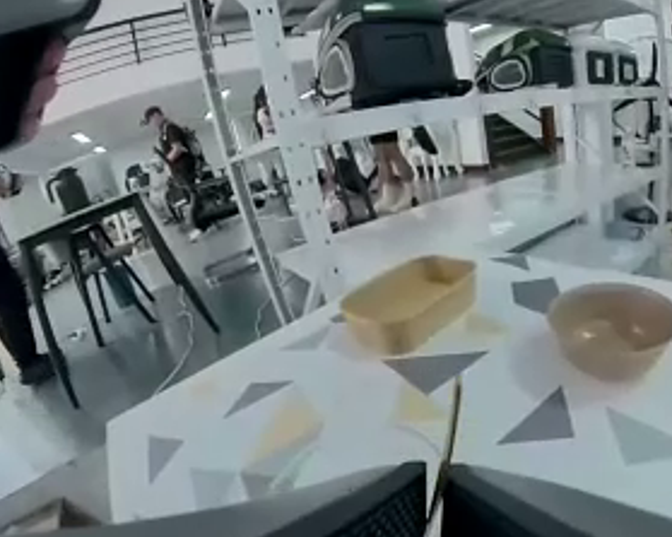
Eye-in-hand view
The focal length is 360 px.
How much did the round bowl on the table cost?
I can't tell what the bowl cost from the picture.
Pick the farther one: the point at (152, 299) or the tan bowl at (615, 331).
The point at (152, 299)
From the camera's point of view, how much farther is the point at (605, 174) than the point at (478, 220)?
254 millimeters
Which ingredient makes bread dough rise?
Yeast
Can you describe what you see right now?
I see a white table with a pattern of grey and yellow triangles holding a yellowish rectangular container and a round brownish bowl, with white metal shelving, a dark table and people in a large room behind it.
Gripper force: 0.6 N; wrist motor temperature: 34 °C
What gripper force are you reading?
0.6 N
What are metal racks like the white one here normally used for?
They're normally used for storing things on shelves.
What's the z-distance of the point at (280, 37) from the camera?
585 millimeters
Estimate the distance from the camera to the point at (128, 92).
5673 millimeters
